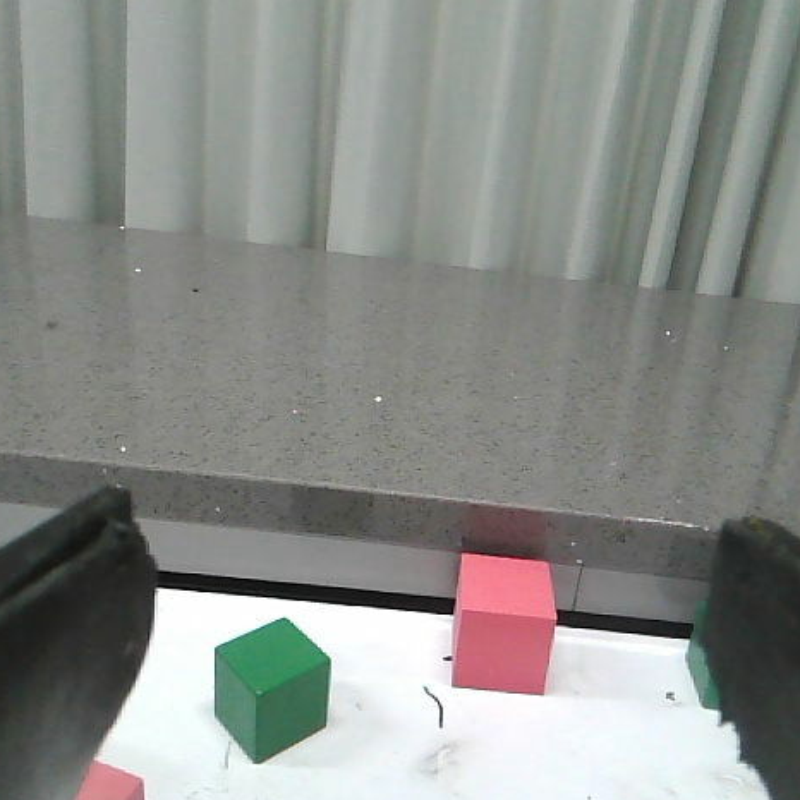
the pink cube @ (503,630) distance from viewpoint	0.519 m
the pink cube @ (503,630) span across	0.060 m
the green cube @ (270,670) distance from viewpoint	0.465 m
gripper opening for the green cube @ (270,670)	0.073 m
